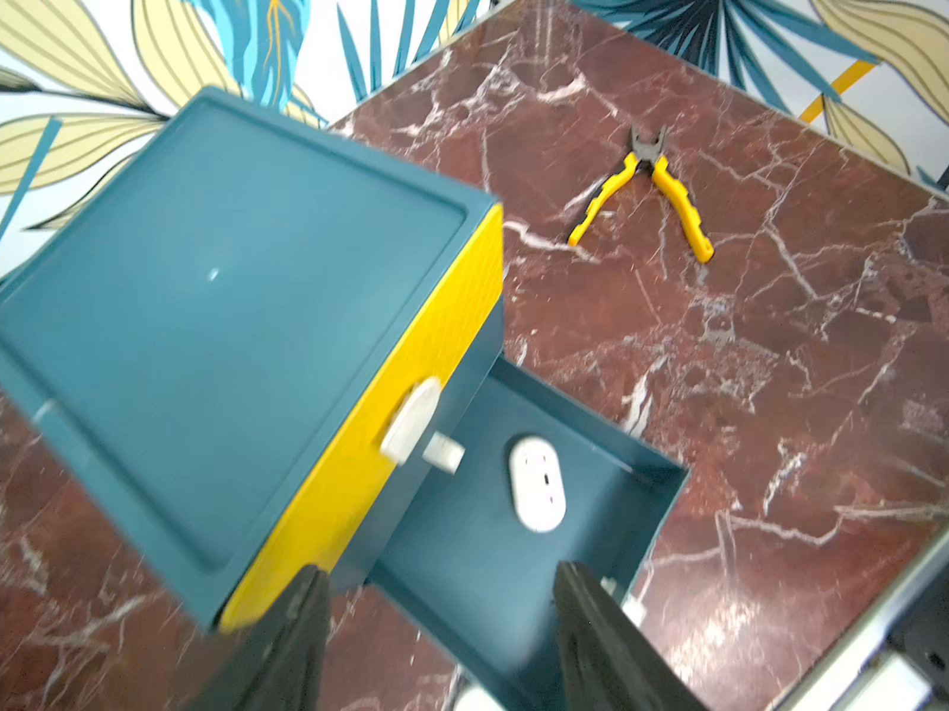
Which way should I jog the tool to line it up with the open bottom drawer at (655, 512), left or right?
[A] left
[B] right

B

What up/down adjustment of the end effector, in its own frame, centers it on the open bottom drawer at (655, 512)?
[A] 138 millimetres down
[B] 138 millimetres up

A

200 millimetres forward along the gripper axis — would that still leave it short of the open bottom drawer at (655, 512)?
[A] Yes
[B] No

B

